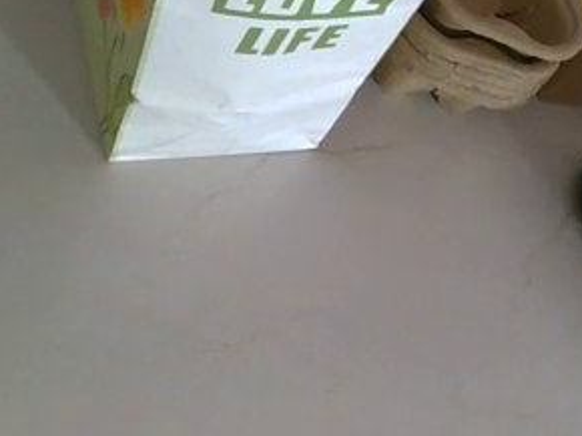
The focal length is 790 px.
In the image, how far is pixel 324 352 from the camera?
36.9 centimetres

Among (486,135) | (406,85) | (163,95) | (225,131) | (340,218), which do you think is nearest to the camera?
(163,95)

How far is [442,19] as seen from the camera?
38.9 cm

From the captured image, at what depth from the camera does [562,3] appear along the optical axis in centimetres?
42.1

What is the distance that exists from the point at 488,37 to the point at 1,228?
242 millimetres

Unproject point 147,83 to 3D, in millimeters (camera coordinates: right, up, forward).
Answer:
(-56, 53, 321)

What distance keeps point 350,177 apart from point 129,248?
0.411 feet

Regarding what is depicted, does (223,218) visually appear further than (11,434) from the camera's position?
Yes

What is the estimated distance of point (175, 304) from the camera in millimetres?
355

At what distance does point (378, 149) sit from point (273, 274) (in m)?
0.104

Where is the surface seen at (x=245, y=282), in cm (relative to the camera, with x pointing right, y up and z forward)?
(-2.1, -3.0, 37.2)

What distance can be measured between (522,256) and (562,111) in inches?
4.85

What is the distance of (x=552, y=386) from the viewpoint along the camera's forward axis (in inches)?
16.03

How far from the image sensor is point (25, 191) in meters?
0.354

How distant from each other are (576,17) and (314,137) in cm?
15.6

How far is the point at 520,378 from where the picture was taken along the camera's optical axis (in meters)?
0.402

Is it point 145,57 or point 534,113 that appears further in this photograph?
point 534,113

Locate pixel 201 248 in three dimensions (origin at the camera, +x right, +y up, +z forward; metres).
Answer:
(-0.041, -0.014, 0.372)

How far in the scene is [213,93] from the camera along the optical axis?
335 mm

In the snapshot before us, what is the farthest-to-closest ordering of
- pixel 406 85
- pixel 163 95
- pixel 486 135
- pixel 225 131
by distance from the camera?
pixel 486 135, pixel 406 85, pixel 225 131, pixel 163 95

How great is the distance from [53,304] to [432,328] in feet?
0.599

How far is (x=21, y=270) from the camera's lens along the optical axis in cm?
33.7

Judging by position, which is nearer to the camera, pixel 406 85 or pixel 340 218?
pixel 340 218
